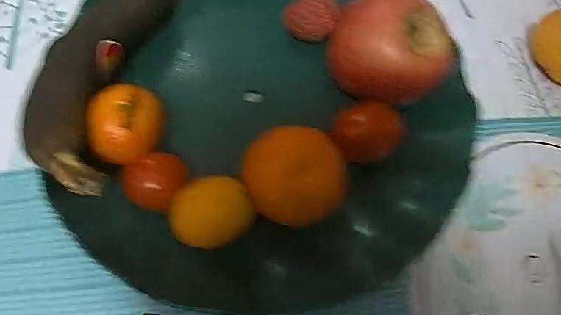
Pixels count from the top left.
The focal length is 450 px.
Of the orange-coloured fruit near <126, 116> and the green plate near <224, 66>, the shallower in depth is the orange-coloured fruit.
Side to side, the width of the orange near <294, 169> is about 4.4 cm.
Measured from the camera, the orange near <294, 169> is 19.3 cm away.
